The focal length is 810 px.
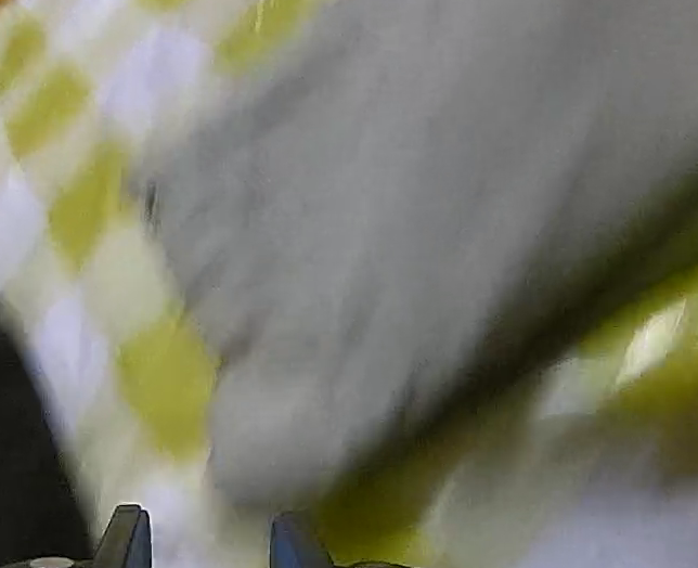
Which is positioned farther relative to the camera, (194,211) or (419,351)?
(194,211)

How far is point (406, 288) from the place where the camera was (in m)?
0.194

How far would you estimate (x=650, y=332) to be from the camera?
17.5cm

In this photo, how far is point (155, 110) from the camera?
0.360 metres

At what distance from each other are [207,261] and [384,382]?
94 millimetres

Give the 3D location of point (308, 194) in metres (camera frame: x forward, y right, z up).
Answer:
(0.246, -0.012, 0.027)

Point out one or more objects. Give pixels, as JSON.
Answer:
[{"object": "pants", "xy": [524, 108]}]

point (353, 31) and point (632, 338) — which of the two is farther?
point (353, 31)

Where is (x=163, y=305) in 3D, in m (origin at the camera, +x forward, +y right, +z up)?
(0.289, -0.068, -0.008)

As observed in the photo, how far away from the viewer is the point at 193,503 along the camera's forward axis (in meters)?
0.241

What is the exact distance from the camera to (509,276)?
0.596 ft

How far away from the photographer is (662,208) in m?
0.181

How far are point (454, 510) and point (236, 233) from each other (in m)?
0.120

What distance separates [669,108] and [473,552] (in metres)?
0.115

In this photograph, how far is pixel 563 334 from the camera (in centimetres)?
18.5

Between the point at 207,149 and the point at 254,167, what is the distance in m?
0.026

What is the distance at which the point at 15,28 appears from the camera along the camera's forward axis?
0.517 metres
